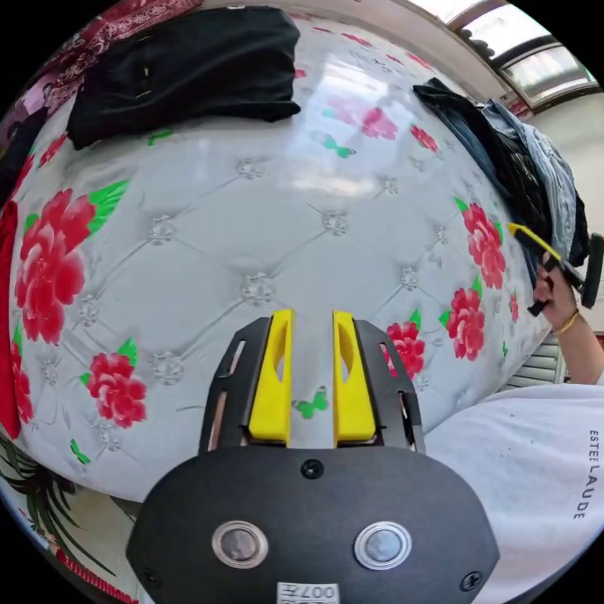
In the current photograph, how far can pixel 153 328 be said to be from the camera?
0.162 meters

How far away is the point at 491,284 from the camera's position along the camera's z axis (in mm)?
293

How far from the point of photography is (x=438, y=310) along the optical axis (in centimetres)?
24.6

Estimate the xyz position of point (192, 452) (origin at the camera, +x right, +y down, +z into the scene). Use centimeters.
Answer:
(-11.6, 15.1, 15.5)

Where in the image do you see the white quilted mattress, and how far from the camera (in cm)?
(257, 249), 19.4 cm

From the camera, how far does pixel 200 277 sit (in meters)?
0.178

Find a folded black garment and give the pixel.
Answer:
[185,69]

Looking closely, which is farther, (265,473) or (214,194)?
(214,194)

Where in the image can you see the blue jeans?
[473, 134]

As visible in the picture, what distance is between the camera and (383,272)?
0.750ft

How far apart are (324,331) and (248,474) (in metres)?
0.167

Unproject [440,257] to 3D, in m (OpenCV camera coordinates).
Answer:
(0.208, -0.070, 0.259)

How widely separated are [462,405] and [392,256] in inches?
11.04

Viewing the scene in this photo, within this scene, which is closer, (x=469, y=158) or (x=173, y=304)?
(x=173, y=304)

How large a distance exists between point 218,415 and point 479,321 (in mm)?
405

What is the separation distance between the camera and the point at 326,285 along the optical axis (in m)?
0.209

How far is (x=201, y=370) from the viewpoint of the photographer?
0.170 m

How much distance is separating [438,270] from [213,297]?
29.6 centimetres

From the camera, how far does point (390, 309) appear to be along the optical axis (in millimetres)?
226

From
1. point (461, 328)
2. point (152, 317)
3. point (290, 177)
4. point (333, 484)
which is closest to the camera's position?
point (333, 484)
